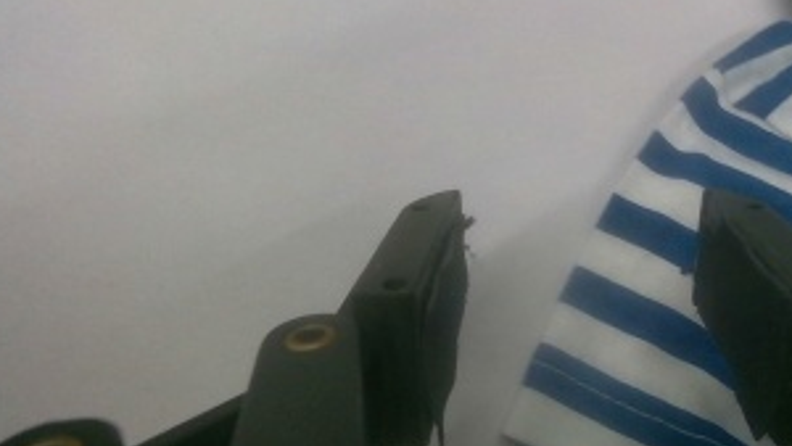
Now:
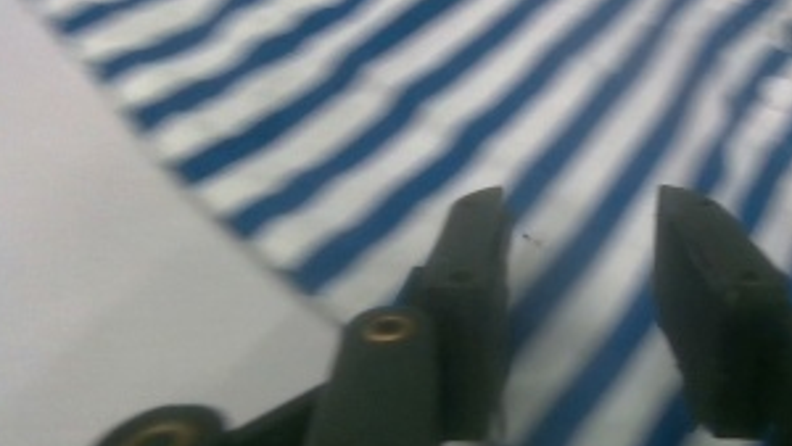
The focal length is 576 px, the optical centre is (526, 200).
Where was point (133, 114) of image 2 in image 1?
out of view
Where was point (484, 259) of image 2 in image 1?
on the gripper
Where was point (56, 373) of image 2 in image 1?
out of view
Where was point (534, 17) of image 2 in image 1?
out of view
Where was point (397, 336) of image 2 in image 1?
on the gripper
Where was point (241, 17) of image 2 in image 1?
out of view
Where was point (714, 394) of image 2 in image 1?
on the gripper
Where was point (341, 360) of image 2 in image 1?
on the gripper
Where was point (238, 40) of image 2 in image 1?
out of view
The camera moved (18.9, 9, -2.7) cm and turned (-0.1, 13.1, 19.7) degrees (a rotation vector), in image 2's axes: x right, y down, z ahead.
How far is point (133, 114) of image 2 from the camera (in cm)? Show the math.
Match in image 1: out of view, so can't triangulate
Estimated depth ~ 13.9 cm
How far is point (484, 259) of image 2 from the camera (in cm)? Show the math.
Match in image 1: it moves with the camera, so can't triangulate
Estimated depth ~ 8.0 cm
